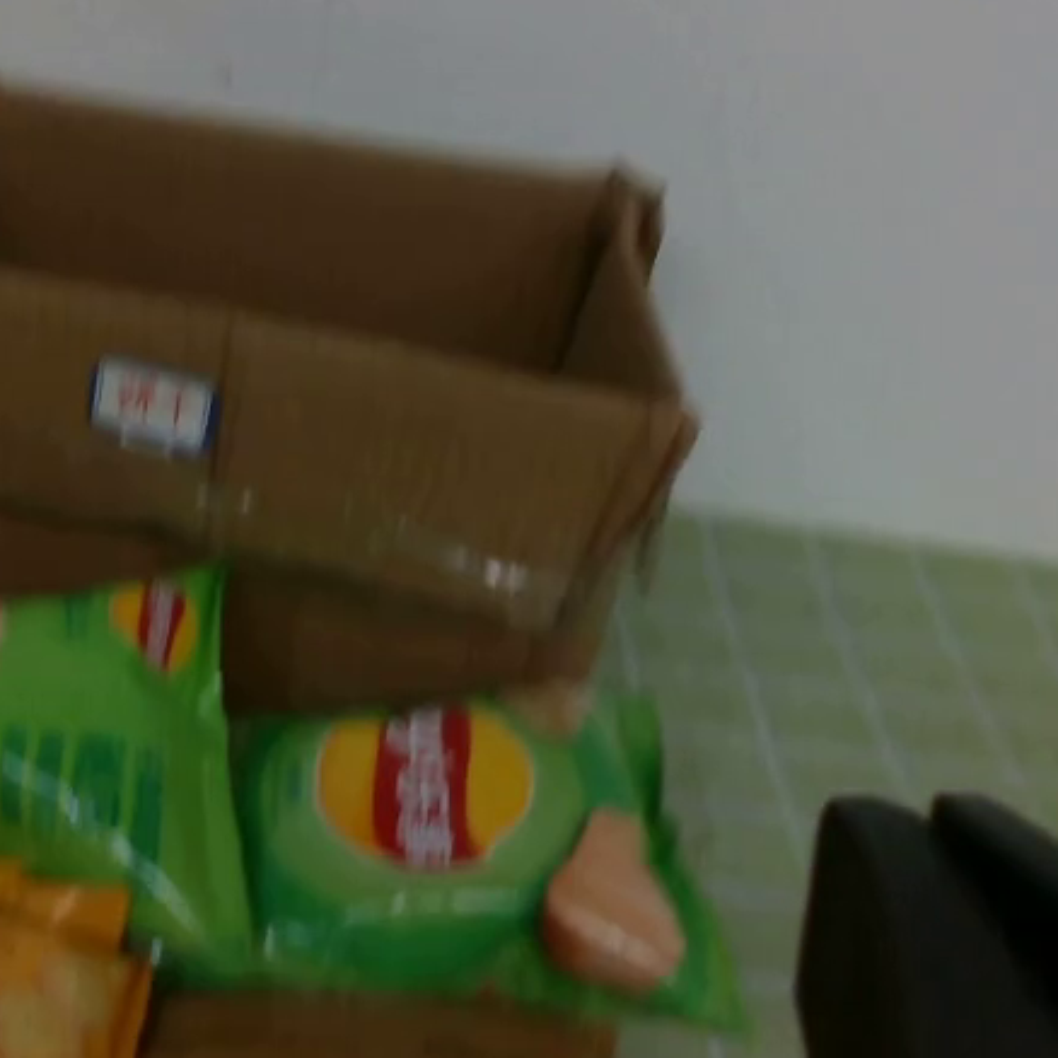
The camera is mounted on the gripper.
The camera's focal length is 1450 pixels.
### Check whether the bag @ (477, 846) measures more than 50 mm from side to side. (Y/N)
Y

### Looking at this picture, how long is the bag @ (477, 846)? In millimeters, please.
124 mm

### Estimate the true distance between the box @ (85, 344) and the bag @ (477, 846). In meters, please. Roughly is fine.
0.18 m

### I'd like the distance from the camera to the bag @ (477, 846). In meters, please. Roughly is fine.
0.41 m

